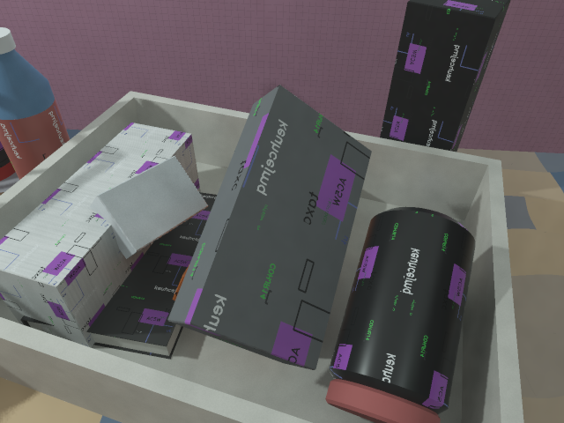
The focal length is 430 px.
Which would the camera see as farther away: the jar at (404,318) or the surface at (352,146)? The surface at (352,146).
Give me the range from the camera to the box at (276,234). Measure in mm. Approx. 277mm.
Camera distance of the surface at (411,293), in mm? Approx. 264mm.
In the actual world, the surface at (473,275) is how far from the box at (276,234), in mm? Approx. 190mm.
